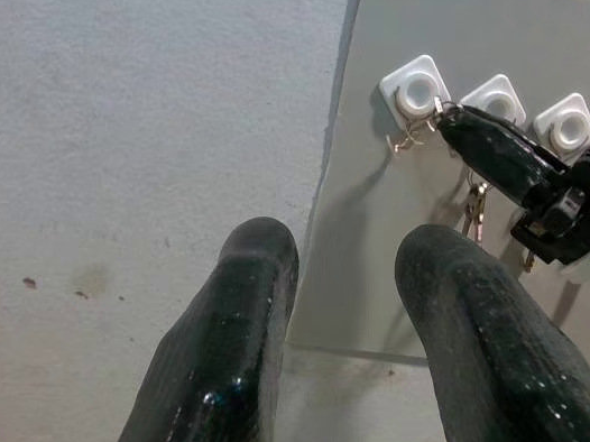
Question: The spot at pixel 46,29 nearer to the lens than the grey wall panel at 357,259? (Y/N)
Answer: Y

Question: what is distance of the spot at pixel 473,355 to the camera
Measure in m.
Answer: about 0.064 m

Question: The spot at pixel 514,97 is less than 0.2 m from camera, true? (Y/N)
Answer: N

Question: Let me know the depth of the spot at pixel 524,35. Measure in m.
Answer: about 0.305 m

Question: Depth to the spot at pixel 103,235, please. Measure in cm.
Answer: about 32.2 cm

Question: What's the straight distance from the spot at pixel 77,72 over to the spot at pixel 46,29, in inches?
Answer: about 1.2 in

